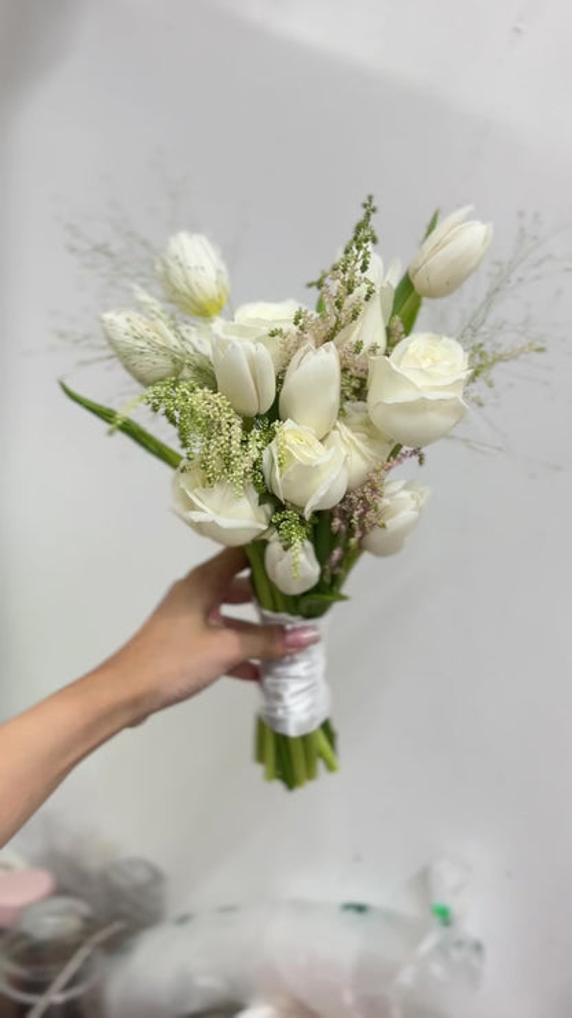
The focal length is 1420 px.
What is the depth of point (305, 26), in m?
1.153
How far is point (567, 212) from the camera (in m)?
1.050
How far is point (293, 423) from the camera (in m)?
0.827
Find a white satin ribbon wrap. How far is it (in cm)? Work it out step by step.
Position in the image: (294, 683)
Edges: (289, 615), (299, 735)
Span in pixels = √((299 - 289)² + (735 - 615)²) = 120 px
True span ≈ 8.5 cm
Depth = focal length · true span / span in pixels = 1420 · 8.5 / 120 = 100.6 cm
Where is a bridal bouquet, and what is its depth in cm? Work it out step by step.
Position in the image: (299, 429)
Edges: (270, 776), (369, 198)
Span in pixels = √((369 - 270)² + (776 - 198)²) = 586 px
True span ≈ 34.9 cm
Depth = focal length · true span / span in pixels = 1420 · 34.9 / 586 = 84.6 cm
